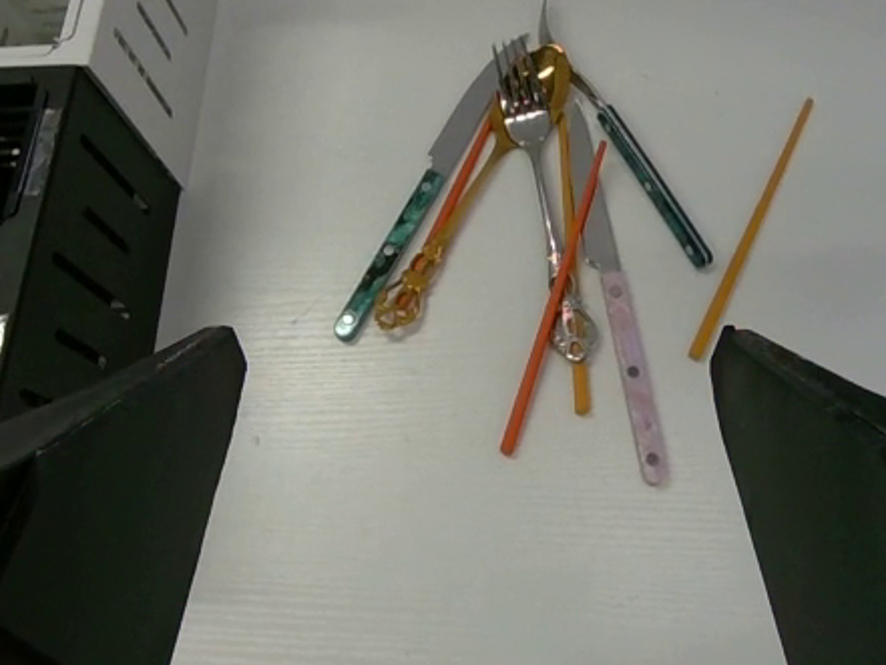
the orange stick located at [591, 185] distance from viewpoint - 465 millimetres
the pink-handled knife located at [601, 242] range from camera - 454 millimetres
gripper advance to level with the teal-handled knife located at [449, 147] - 278 millimetres
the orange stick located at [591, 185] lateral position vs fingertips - 69 millimetres right
